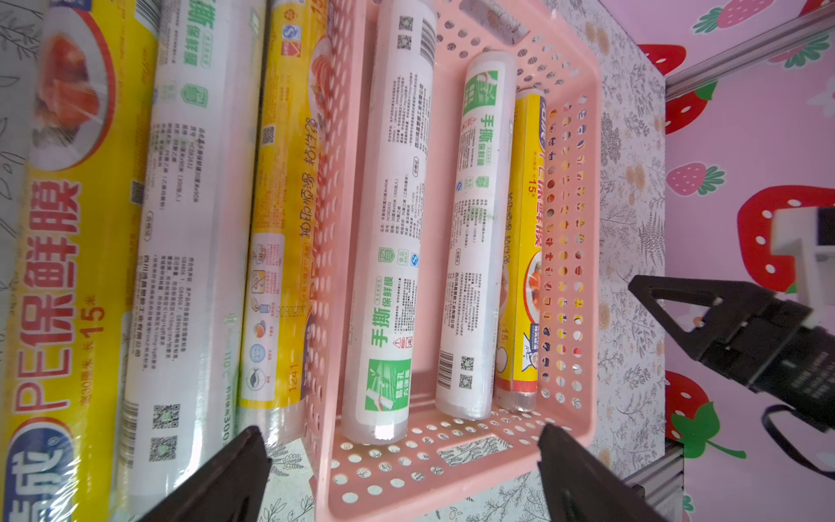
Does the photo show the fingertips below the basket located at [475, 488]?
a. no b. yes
a. no

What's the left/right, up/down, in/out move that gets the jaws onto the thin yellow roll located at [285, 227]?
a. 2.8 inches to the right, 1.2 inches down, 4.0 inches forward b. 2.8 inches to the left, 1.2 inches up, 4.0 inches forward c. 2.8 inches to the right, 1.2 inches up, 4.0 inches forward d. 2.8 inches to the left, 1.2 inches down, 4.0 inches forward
b. 2.8 inches to the left, 1.2 inches up, 4.0 inches forward

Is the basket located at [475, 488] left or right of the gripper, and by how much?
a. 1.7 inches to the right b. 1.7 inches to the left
a. 1.7 inches to the right

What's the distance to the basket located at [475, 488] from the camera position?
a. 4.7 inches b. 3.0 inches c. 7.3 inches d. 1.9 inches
c. 7.3 inches

